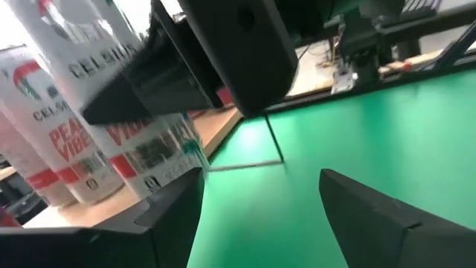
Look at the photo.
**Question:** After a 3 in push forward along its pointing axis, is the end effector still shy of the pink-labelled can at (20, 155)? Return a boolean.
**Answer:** true

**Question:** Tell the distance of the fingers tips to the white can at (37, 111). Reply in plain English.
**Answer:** Straight-line range from the fingertips to the white can at (37, 111): 21.2 cm.

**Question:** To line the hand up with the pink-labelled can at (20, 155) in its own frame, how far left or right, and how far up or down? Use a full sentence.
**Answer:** The in-plane displacement from the gripper axis to the pink-labelled can at (20, 155) amounts to 23.1 cm to the left and 4.4 cm down.

